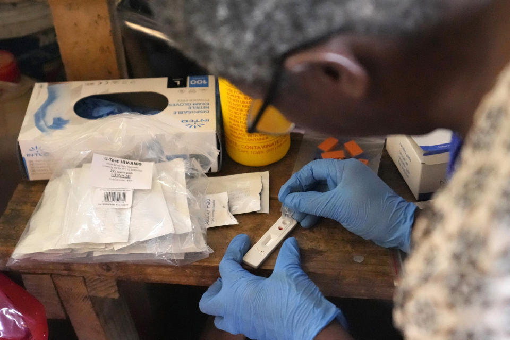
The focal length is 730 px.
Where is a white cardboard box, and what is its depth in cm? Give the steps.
Pixel: (172, 101)
Endpoints: (22, 125), (218, 98)
Size in the image = √((218 − 22)² + (125 − 98)²) = 198 px
Physical size ≈ 22.7 cm
Distance from the camera = focal length × physical size / size in the image = 730 × 22.7 / 198 = 83.7 cm
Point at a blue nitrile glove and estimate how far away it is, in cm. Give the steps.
Pixel: (349, 201)
Endpoints: (290, 179), (411, 224)
Size in the image = √((411 − 290)² + (224 − 179)²) = 129 px
Physical size ≈ 13.3 cm
Distance from the camera = focal length × physical size / size in the image = 730 × 13.3 / 129 = 75.3 cm
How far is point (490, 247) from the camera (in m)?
0.457
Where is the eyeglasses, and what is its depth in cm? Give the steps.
Pixel: (268, 112)
Endpoints: (265, 134), (280, 63)
Size in the image = √((280 − 265)² + (134 − 63)²) = 73 px
Physical size ≈ 5.9 cm
Distance from the camera = focal length × physical size / size in the image = 730 × 5.9 / 73 = 59.0 cm
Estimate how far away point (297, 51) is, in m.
0.498
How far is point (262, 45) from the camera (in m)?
0.496
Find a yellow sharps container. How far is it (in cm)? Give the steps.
Pixel: (238, 133)
Endpoints: (218, 80), (268, 163)
Size in the image = √((268 − 218)² + (163 − 80)²) = 97 px
Physical size ≈ 10.9 cm
Distance from the camera = focal length × physical size / size in the image = 730 × 10.9 / 97 = 82.0 cm
